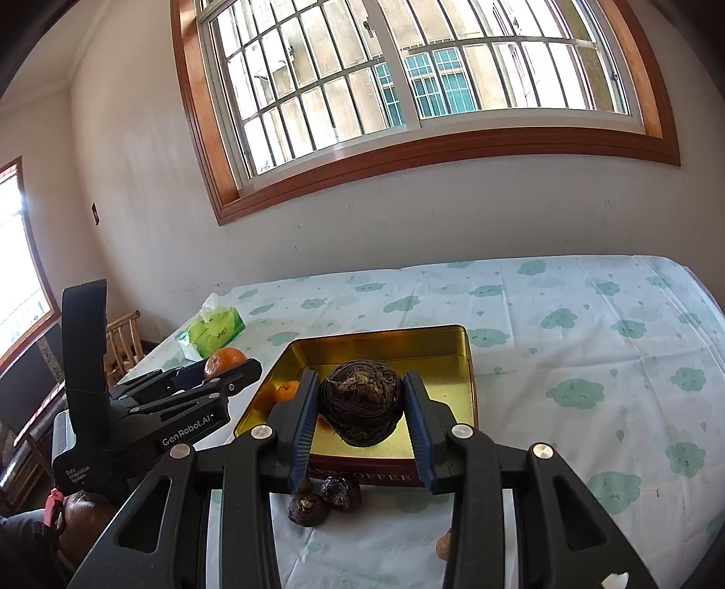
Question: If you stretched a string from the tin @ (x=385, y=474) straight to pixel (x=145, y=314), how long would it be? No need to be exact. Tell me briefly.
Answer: Roughly 244 cm in a straight line.

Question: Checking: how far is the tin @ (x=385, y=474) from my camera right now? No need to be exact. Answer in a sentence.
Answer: The tin @ (x=385, y=474) sits about 20 cm away.

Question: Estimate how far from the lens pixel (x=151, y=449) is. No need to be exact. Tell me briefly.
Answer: 10 cm, roughly.

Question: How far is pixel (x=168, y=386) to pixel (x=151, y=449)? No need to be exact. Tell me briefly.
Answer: ~10 cm

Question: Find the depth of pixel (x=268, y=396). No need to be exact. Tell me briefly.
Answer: Roughly 32 cm.

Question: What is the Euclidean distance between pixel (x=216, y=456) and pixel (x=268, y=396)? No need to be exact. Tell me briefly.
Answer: 26 cm

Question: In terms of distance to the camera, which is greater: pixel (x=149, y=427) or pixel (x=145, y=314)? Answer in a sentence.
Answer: Pixel (x=145, y=314) is the more distant one.

